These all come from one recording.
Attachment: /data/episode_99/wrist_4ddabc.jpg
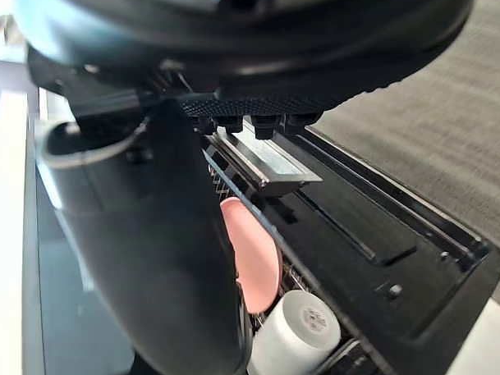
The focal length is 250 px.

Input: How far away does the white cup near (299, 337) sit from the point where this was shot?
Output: 237 mm
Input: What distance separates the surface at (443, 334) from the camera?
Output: 124 mm
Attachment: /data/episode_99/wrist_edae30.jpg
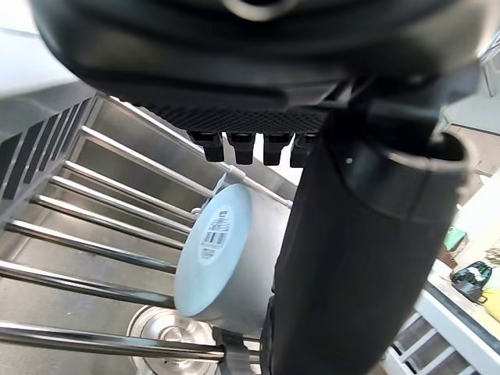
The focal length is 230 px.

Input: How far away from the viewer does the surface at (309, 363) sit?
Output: 63 mm
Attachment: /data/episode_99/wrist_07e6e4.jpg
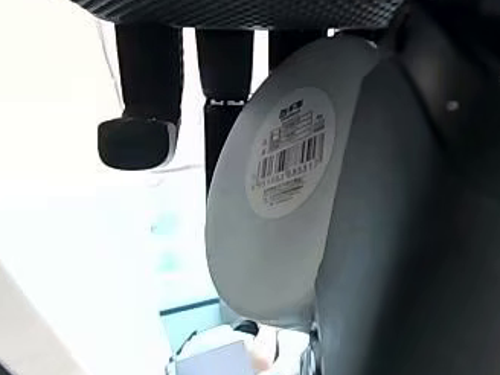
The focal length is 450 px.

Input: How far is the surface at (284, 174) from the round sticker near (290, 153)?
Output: 5 mm
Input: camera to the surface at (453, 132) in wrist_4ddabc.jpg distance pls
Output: 551 mm
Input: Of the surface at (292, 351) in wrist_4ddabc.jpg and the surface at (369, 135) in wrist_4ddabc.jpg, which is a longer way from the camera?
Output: The surface at (369, 135) in wrist_4ddabc.jpg
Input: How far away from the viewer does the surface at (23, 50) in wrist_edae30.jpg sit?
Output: 116 mm
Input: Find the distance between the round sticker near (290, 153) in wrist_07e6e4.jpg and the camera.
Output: 93 mm
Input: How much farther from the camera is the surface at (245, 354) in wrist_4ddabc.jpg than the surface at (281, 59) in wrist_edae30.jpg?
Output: 37 mm
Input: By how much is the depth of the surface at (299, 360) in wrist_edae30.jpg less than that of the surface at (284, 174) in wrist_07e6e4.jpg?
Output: 28 mm
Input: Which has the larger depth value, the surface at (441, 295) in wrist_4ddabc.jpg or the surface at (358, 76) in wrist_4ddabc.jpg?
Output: The surface at (441, 295) in wrist_4ddabc.jpg
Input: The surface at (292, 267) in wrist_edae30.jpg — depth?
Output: 61 mm
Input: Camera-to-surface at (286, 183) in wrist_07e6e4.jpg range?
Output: 92 mm
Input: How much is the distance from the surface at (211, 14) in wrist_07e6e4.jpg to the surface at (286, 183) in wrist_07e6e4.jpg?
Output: 37 mm
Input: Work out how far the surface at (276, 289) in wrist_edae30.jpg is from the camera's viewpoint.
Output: 70 mm
